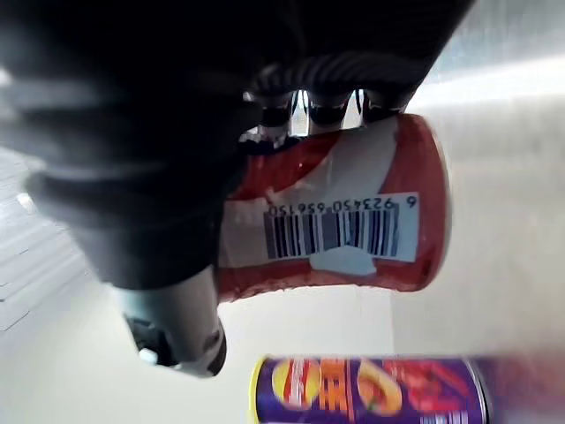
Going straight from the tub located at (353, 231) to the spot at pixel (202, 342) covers 2.4 in.
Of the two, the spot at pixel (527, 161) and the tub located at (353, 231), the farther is the spot at pixel (527, 161).
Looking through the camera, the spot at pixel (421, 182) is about 3.5 in away.
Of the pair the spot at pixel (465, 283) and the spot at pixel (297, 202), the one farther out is the spot at pixel (465, 283).
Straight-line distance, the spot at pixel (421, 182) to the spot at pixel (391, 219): 0.6 in.
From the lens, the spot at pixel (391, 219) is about 3.6 in away.
